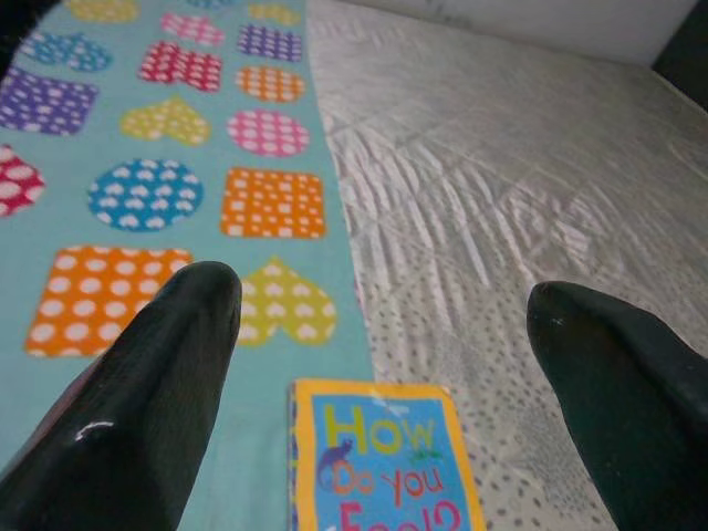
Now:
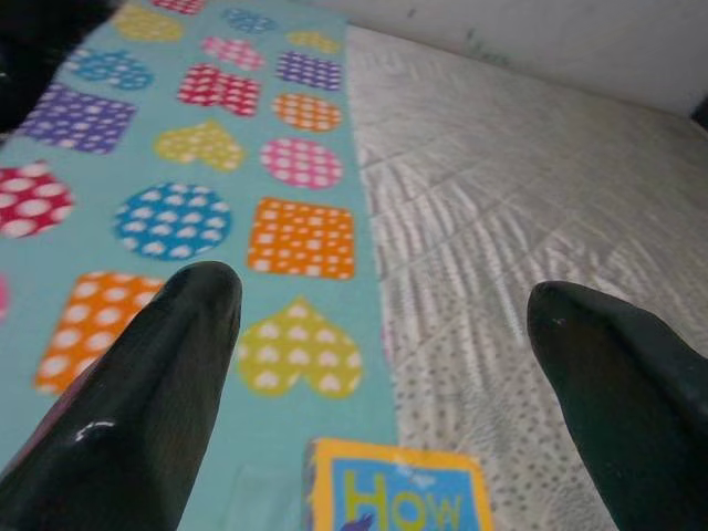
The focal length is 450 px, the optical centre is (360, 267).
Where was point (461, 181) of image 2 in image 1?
[426, 142]
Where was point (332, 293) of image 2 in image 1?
[304, 252]
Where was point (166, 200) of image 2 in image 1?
[137, 176]
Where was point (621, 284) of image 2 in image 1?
[582, 228]
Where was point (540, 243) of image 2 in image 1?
[504, 195]
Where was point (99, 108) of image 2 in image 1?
[60, 92]
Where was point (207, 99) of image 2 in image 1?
[169, 76]
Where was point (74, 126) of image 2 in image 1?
[37, 110]
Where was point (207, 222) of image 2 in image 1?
[179, 194]
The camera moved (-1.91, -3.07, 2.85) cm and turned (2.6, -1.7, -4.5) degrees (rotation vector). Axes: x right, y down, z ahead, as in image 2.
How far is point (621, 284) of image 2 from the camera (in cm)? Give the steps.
Match in image 1: (582, 228)
Lens distortion: small
Corrected for the turn = (582, 228) rotated by (-2.6, 1.7, 4.5) degrees = (600, 266)
Disparity in x = 600 - 621 = -21 px
Pixels from centre = 600 - 360 = 240 px
Depth = (focal length * move right - pixels from centre * move ahead) / disparity = (450 * (-1.91) - 240 * 2.85) / (-21) = (-859.5 - 684) / (-21) = -1543.5 / (-21) = 73.5 cm
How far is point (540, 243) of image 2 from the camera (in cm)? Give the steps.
Match in image 1: (504, 195)
Lens distortion: small
Corrected for the turn = (504, 195) rotated by (-2.6, 1.7, 4.5) degrees = (522, 227)
Disparity in x = 522 - 540 = -18 px
Pixels from centre = 522 - 360 = 162 px
Depth = (focal length * move right - pixels from centre * move ahead) / disparity = (450 * (-1.91) - 162 * 2.85) / (-18) = (-859.5 - 461.7) / (-18) = -1321.2 / (-18) = 73.4 cm
